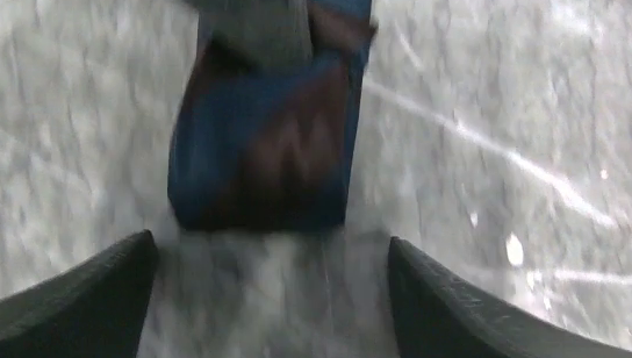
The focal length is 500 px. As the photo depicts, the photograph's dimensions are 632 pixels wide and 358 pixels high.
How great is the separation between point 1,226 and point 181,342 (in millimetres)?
67

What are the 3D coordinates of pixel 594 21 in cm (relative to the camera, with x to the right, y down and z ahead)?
(9.1, -5.2, 17.0)

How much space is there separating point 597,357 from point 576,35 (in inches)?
5.19

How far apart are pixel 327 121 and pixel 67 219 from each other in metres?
0.086

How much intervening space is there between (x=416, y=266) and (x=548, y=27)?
98 millimetres

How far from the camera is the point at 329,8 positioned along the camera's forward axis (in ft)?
0.514

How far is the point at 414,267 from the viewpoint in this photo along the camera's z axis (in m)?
0.128

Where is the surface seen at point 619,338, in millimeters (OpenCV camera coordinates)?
(92, 48, 154)

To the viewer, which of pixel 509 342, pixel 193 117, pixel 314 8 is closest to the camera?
pixel 509 342

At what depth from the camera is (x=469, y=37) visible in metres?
0.167

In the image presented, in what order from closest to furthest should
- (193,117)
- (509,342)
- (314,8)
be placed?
(509,342)
(193,117)
(314,8)

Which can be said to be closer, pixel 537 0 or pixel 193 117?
pixel 193 117

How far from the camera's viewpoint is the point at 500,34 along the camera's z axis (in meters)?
0.167

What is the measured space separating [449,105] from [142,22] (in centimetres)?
10.3

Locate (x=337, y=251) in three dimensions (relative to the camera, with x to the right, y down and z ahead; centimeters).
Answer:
(0.6, 2.2, 15.4)

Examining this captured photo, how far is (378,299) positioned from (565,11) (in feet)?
0.370

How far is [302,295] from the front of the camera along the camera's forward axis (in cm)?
15.2

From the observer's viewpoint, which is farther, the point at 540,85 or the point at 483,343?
the point at 540,85

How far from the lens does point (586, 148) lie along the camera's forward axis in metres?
0.163

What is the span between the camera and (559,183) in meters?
0.161

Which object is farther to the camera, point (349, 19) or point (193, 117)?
point (349, 19)

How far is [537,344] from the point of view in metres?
0.074

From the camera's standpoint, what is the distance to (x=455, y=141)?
16.1cm
